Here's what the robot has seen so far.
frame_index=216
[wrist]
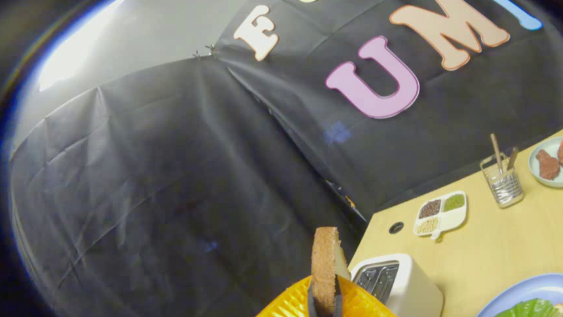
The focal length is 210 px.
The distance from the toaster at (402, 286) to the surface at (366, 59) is 80.4 cm.
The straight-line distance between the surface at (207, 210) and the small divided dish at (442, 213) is 71.3 cm.
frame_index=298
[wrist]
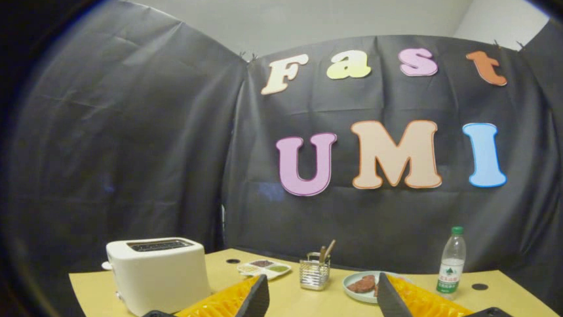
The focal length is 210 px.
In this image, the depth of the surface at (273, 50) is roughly 134.4 cm.
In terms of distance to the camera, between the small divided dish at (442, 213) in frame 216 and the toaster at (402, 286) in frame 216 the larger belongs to the small divided dish.
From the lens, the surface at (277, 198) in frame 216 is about 77.4 cm away.
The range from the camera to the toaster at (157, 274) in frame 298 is 30.8 cm.
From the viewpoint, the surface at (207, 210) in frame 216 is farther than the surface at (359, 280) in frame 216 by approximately 39.0 cm.
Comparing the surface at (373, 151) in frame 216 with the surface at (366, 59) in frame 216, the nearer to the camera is the surface at (366, 59) in frame 216.
